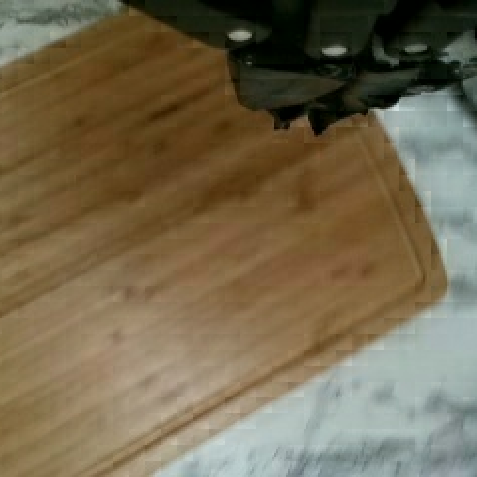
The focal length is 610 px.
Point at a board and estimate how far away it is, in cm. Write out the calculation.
Location: (84, 259)
Endpoints: (8, 64), (189, 449)
Size in the image = √((189 - 8)² + (449 - 64)²) = 425 px
Real size ≈ 30.0 cm
Distance from the camera = focal length × real size / size in the image = 610 × 30.0 / 425 = 43.1 cm
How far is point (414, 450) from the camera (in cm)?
42.8
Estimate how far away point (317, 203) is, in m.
0.44
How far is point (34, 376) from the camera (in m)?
0.41
